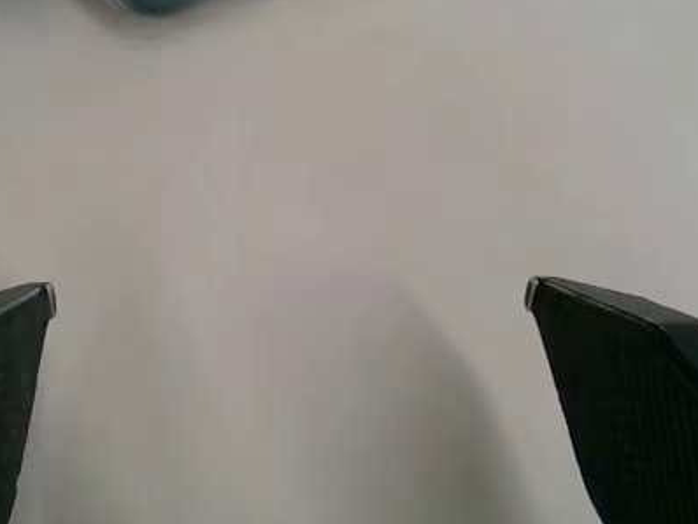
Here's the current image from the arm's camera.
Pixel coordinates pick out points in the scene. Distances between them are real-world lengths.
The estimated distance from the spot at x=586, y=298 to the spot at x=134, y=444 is 0.066 m.
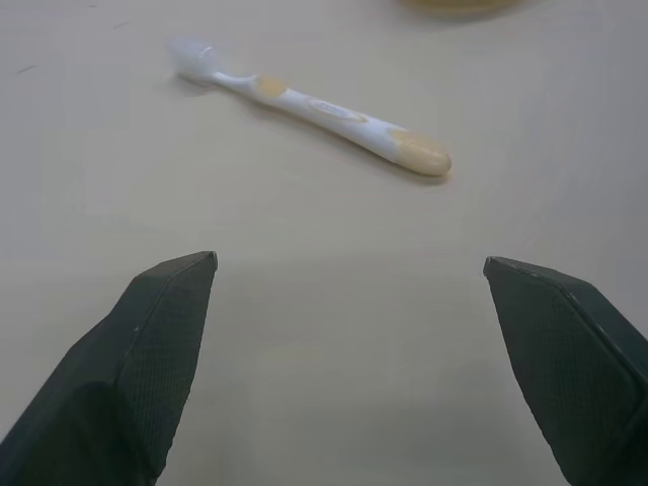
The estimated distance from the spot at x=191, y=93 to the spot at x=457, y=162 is 0.129 m.
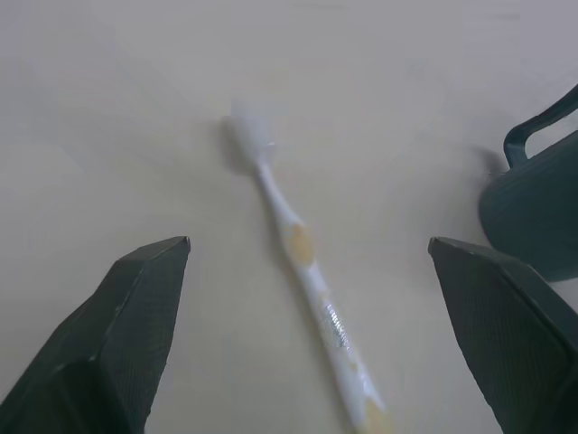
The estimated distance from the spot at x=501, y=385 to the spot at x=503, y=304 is 0.016 m.
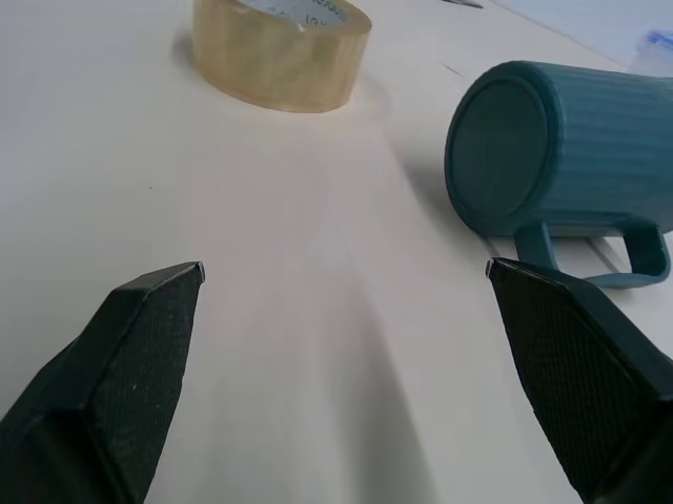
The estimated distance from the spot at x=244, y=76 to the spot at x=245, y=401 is 0.190 m.
